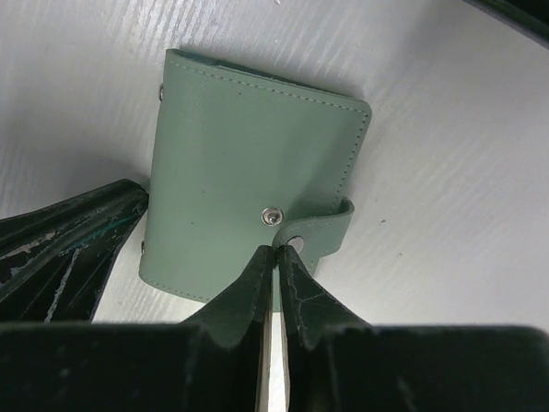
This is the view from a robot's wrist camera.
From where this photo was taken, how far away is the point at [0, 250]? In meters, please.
0.132

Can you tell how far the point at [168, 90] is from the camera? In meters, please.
0.149

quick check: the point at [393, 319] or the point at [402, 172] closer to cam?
point at [402, 172]

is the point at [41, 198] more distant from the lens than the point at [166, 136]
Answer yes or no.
Yes

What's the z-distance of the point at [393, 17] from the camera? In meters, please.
0.140

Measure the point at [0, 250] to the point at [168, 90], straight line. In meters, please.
0.079

